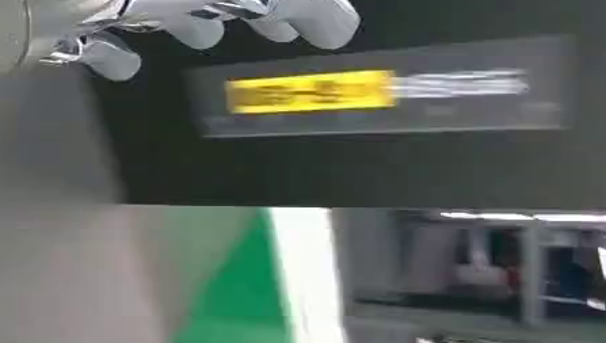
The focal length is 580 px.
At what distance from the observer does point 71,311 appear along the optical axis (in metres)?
0.387

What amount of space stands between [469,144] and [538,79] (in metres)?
0.048

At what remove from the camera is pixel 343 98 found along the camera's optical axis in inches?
13.77

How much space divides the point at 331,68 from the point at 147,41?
126 mm

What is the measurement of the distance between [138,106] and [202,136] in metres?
0.052

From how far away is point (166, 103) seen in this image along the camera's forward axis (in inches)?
15.39

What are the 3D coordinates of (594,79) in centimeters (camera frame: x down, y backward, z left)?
(-4.4, -30.6, -13.9)

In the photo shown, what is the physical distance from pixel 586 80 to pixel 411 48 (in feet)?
0.277

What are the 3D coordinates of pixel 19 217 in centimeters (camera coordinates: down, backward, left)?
(2.9, -34.2, 17.8)

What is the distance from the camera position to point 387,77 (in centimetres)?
33.7

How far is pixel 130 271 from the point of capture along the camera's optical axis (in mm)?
456

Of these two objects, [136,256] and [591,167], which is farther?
[136,256]

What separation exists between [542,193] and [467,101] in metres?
0.066

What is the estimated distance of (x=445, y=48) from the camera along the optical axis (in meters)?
0.320

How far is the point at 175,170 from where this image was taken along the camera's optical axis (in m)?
0.412

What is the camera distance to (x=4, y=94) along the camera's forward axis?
334 millimetres

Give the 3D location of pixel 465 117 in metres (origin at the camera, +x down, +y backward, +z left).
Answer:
(-0.029, -0.332, -0.086)

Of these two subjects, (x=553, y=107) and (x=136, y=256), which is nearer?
(x=553, y=107)

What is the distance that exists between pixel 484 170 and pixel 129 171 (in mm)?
246

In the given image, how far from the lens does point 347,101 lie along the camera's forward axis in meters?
0.350
